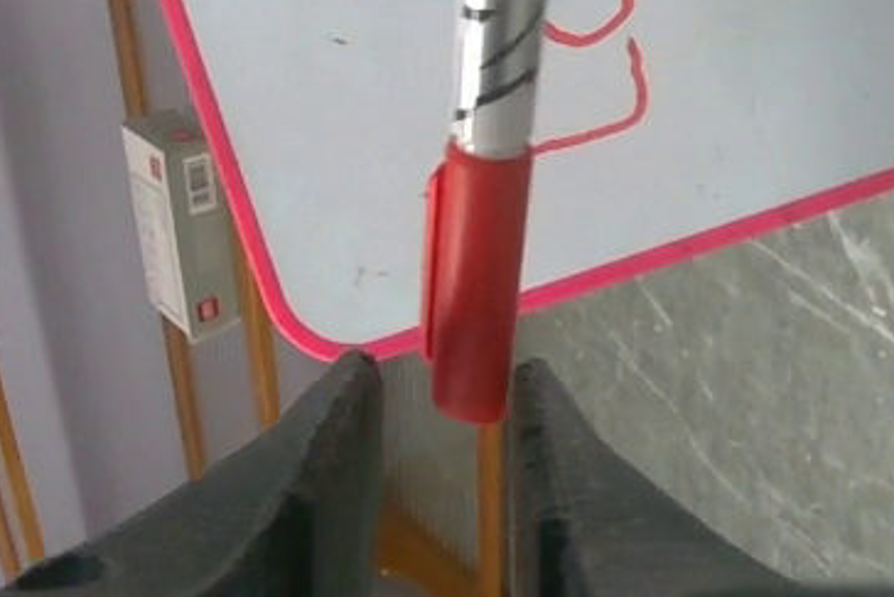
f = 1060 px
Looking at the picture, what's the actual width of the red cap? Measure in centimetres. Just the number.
1.2

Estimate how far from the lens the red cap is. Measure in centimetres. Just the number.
13.0

